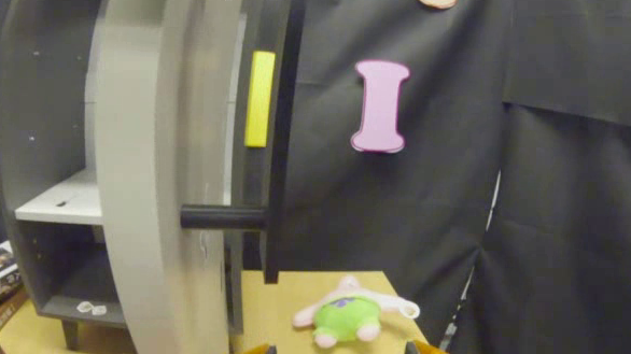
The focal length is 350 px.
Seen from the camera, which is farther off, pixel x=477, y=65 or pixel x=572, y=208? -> pixel x=477, y=65
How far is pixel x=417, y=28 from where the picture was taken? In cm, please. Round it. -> 95
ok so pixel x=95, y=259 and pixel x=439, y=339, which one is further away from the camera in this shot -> pixel x=439, y=339
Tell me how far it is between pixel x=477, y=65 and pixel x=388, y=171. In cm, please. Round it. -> 50
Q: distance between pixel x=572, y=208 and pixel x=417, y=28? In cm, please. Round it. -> 75
